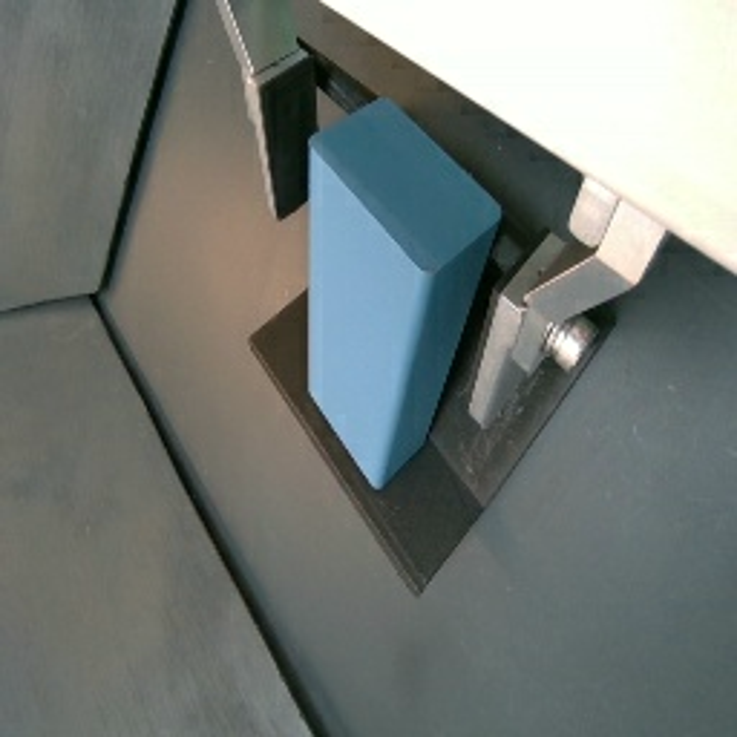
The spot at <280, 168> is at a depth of 15.3 cm.
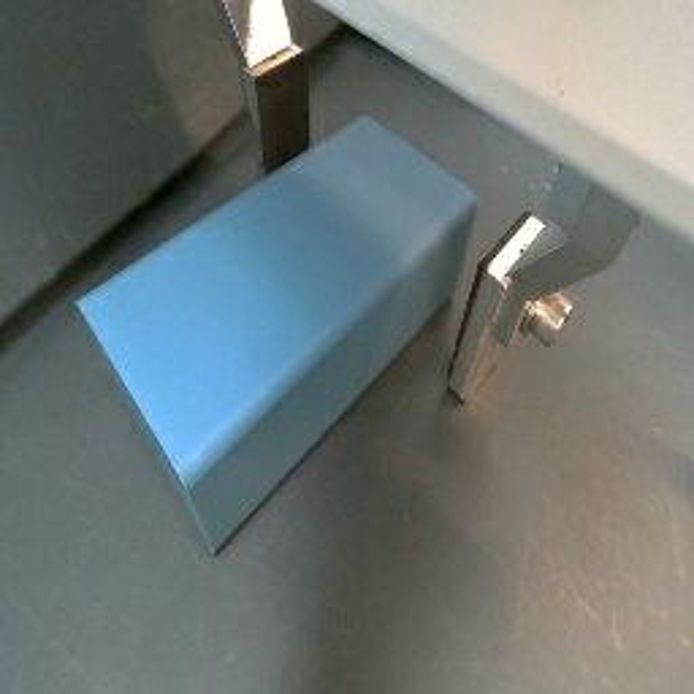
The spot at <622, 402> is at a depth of 13.0 cm.
